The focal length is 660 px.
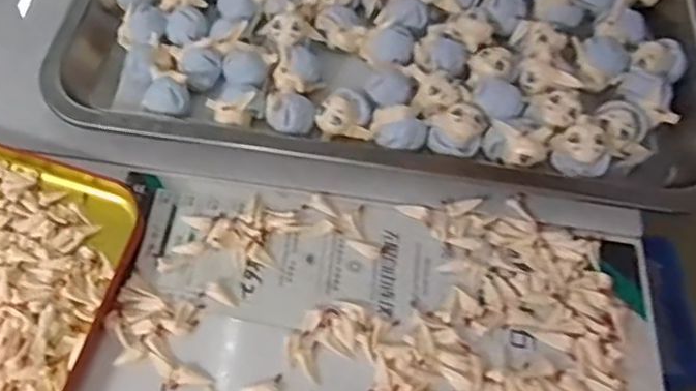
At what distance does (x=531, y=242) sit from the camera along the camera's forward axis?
335mm

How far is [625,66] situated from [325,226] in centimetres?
18.0

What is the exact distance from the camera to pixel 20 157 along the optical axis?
32.5 centimetres

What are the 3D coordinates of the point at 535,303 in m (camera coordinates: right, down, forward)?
(0.080, 0.048, 0.322)

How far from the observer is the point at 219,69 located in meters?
0.353

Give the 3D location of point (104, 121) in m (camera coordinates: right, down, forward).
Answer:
(-0.126, -0.038, 0.326)

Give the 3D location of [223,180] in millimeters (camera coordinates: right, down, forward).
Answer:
(-65, -8, 338)

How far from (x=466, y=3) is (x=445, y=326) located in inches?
7.20

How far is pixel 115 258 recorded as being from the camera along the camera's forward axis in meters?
0.307

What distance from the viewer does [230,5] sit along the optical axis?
376mm

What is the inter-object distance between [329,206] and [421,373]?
8.9cm

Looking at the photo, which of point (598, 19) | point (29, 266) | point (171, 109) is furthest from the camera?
point (598, 19)

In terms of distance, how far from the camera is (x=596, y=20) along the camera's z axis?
407 mm

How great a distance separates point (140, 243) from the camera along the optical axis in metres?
0.316

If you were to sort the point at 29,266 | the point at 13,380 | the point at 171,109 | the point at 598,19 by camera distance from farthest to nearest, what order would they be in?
the point at 598,19, the point at 171,109, the point at 29,266, the point at 13,380

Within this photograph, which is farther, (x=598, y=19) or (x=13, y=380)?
(x=598, y=19)

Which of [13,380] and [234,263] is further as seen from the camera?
[234,263]

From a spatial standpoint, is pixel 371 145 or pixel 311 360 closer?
pixel 311 360

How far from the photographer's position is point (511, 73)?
365 millimetres

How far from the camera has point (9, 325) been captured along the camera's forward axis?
10.63 inches

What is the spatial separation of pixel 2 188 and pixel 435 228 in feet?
0.720

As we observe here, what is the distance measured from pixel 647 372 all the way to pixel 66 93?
30.0cm

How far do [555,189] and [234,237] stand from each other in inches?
5.91
